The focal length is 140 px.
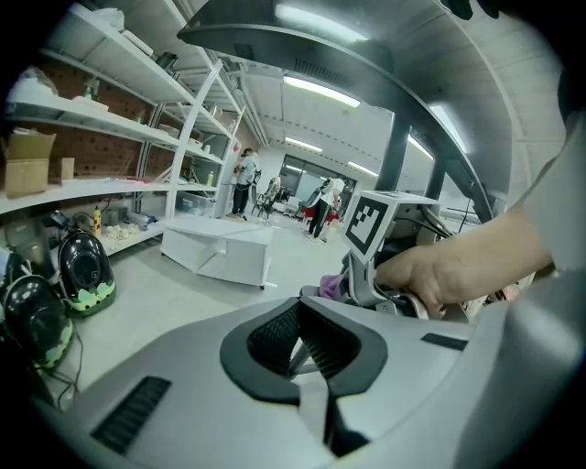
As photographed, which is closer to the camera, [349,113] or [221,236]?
[221,236]

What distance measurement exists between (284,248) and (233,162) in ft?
6.176

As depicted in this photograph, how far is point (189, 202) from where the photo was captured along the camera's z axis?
1.598 metres

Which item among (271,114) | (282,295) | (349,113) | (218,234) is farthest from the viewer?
(271,114)

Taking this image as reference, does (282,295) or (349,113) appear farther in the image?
(349,113)

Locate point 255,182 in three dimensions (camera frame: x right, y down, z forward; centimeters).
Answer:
(-85.8, -106.4, 292.1)

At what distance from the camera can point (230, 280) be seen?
1021 mm

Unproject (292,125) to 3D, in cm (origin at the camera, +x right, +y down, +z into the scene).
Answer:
(-6.2, -310.9, 349.6)

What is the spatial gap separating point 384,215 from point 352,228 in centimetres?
4.8

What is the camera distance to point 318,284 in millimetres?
1463

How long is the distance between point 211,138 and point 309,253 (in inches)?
100.72

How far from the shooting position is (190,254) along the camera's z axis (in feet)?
3.133

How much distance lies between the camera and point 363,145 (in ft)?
10.933

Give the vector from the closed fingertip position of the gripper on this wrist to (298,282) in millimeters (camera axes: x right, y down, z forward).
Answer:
(27, 487, 1274)

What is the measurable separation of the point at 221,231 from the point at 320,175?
4965mm

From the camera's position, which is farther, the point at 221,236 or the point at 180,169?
the point at 180,169

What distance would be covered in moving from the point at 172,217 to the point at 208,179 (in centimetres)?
85.4

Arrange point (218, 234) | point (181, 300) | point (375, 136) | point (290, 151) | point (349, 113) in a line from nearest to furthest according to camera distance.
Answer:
point (181, 300), point (218, 234), point (349, 113), point (375, 136), point (290, 151)

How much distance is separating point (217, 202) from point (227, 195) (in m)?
0.470

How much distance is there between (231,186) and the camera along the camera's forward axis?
8.799ft

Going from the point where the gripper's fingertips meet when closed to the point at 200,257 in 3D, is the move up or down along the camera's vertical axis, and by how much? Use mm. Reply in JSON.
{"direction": "down", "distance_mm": 166}

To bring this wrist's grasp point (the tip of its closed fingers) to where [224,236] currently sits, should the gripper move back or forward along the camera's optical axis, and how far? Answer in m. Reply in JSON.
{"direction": "forward", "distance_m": 0.843}

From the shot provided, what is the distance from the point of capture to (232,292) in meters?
0.954

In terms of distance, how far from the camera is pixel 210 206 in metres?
1.821

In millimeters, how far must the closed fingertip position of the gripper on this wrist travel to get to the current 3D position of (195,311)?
942

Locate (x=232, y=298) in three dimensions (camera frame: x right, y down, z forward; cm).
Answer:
(-45.5, 49.3, 90.1)

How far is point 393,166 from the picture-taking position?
25.8 centimetres
